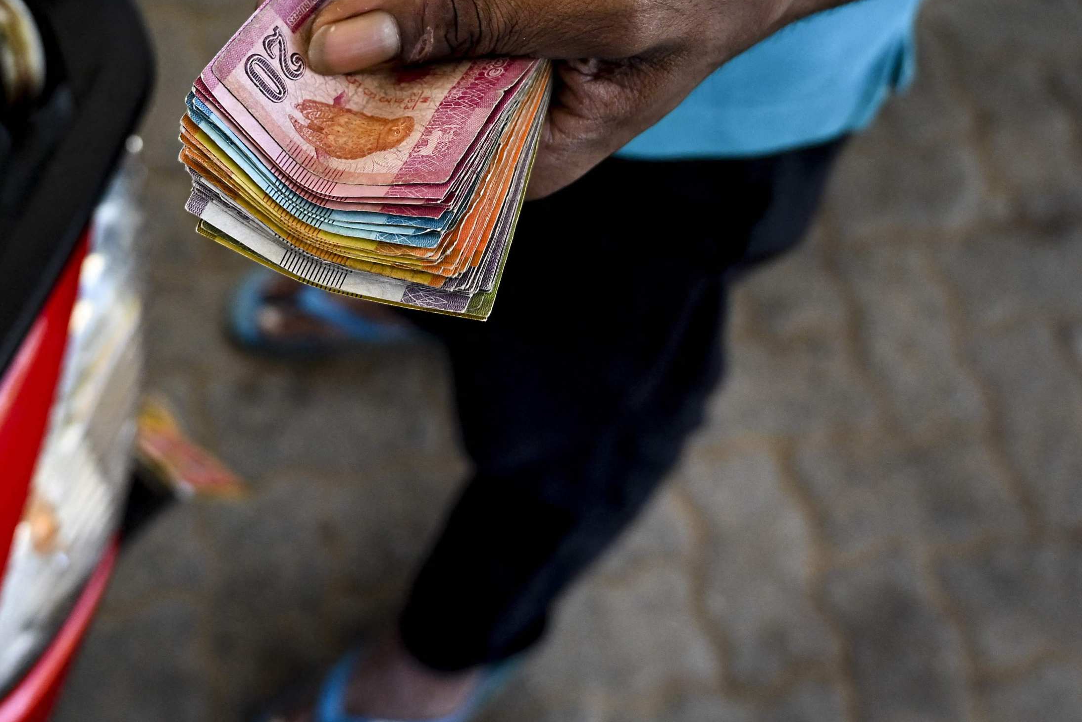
The z-distance from the camera to the flip flop sandal at 318,312 is 97 centimeters.
